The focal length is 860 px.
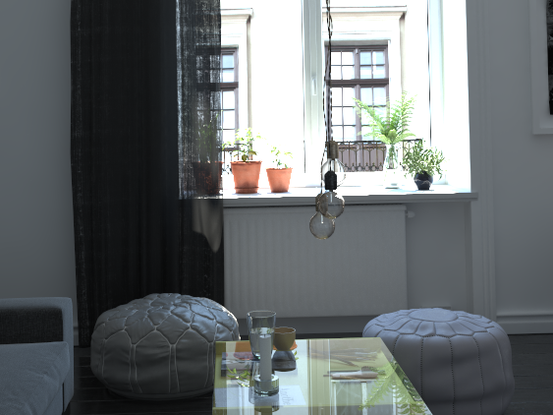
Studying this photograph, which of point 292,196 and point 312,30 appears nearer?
point 292,196

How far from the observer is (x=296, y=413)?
9801mm

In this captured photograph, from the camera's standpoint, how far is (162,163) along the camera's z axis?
4.53 meters

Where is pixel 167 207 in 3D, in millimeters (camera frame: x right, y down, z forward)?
(-567, 0, 4524)

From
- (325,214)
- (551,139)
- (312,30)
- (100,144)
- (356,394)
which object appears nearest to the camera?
(325,214)

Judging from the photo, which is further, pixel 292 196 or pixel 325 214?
pixel 292 196

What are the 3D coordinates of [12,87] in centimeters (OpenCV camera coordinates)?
(-142, -64, 457)

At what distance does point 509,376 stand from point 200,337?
49.8 inches

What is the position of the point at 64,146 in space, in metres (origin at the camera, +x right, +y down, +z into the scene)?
(-1.14, -0.33, 4.62)

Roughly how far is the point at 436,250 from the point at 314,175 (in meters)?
0.83

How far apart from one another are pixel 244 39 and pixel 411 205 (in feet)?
4.50

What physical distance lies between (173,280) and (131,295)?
24cm

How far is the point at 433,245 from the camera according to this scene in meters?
4.90

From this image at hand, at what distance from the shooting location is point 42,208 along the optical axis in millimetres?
4646

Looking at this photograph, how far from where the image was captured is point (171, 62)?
4450mm

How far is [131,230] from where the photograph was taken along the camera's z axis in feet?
14.9

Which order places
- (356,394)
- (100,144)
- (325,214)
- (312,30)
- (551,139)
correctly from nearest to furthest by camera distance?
(325,214) < (100,144) < (551,139) < (312,30) < (356,394)

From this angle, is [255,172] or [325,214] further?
[255,172]

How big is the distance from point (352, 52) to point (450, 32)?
585 mm

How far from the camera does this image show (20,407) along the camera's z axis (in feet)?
8.81

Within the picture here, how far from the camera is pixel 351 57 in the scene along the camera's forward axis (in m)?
5.13

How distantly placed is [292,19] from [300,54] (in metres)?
0.22

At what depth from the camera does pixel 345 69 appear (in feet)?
16.9
